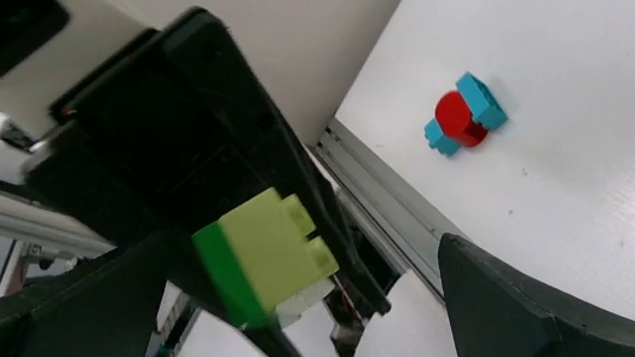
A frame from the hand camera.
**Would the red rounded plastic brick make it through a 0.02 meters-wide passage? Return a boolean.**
False

